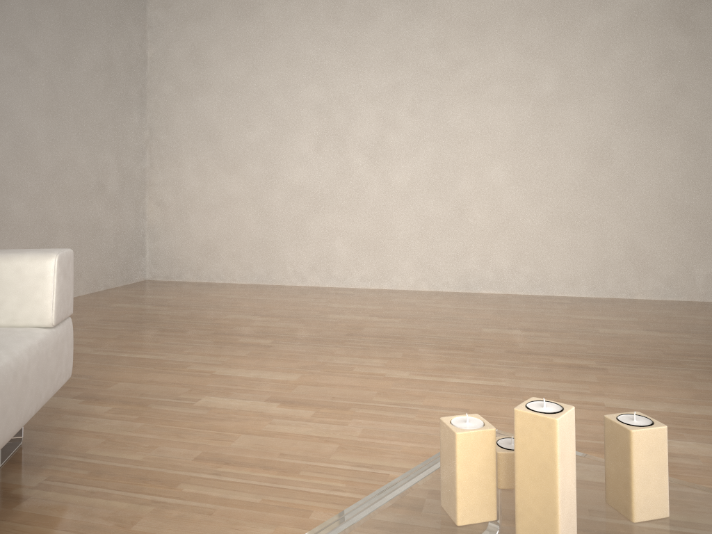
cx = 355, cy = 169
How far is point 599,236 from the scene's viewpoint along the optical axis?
13.8 ft

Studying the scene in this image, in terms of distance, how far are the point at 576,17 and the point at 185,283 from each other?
361cm

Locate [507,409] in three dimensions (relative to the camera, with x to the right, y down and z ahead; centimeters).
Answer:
(52, 82, 207)

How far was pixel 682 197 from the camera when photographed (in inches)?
161

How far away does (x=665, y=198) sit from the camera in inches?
162

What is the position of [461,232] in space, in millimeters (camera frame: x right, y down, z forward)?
(772, 462, 4461)

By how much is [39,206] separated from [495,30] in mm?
3376

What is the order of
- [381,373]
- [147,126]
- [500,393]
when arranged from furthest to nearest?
[147,126]
[381,373]
[500,393]

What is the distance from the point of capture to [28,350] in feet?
4.84

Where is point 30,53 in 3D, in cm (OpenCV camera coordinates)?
(-212, -75, 397)

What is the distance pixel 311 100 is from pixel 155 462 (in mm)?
3413

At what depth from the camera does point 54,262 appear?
1.68 meters

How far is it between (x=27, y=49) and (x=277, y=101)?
5.84ft

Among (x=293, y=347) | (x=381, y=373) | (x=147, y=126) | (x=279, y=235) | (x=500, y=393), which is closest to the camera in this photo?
(x=500, y=393)

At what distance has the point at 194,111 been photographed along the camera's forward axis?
5.07 meters

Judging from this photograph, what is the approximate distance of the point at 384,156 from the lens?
4.63 metres

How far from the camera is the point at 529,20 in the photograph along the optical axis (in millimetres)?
4381

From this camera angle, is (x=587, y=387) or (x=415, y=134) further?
(x=415, y=134)

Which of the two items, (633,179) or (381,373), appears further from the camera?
(633,179)

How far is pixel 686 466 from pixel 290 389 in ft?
4.31

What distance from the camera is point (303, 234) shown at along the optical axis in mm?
4787

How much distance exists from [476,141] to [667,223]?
1.39 metres

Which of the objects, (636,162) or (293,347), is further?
(636,162)
